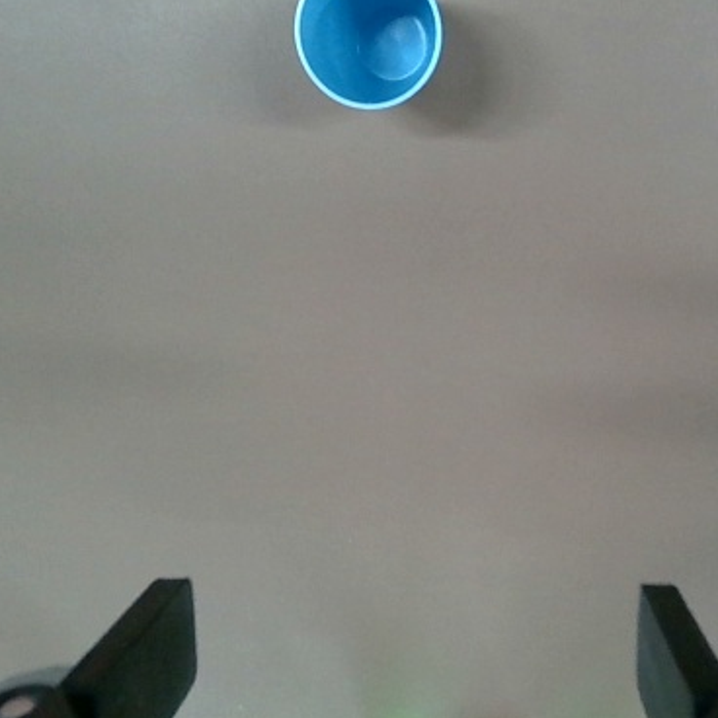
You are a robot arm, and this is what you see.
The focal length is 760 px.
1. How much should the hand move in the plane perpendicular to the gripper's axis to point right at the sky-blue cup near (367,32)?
Left 2.2 inches and up 8.4 inches
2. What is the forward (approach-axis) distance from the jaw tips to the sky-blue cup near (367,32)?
Roughly 14.0 inches
